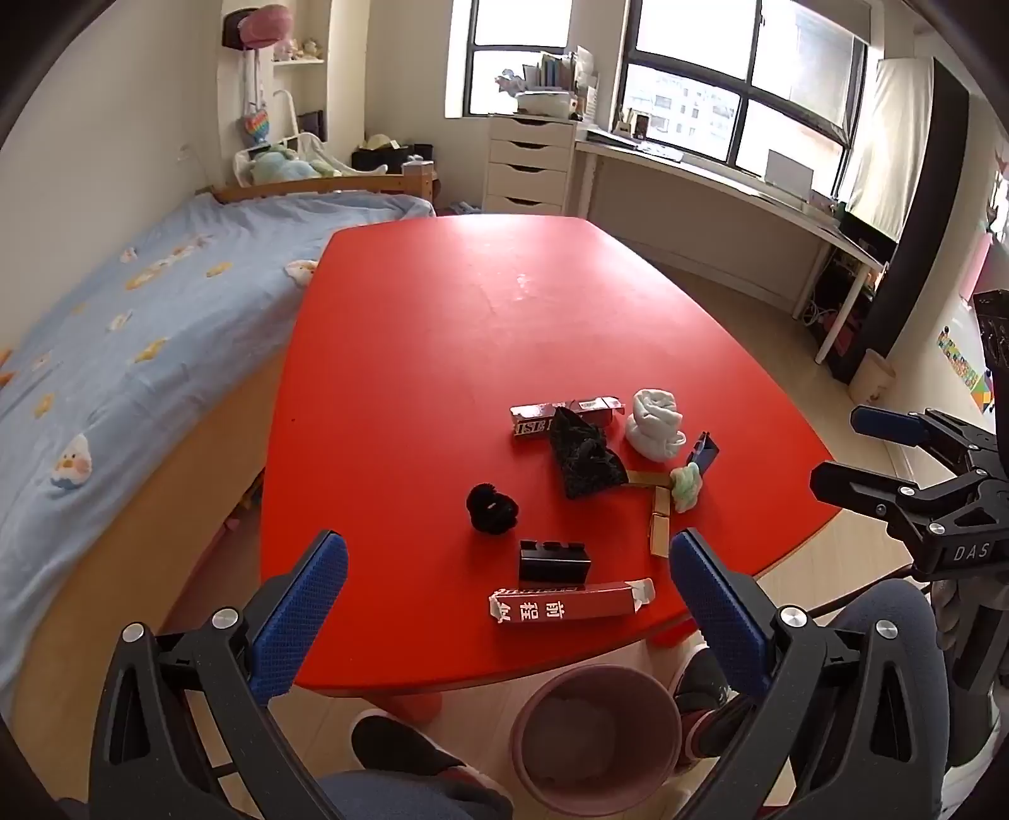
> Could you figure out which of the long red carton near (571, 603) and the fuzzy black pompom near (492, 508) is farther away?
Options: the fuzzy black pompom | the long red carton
the fuzzy black pompom
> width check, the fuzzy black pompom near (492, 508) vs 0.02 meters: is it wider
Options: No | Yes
Yes
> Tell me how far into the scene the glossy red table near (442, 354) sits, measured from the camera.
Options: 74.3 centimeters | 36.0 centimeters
36.0 centimeters
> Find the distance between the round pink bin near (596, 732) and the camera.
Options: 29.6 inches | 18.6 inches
18.6 inches
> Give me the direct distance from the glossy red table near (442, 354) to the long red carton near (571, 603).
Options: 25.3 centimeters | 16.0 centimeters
25.3 centimeters
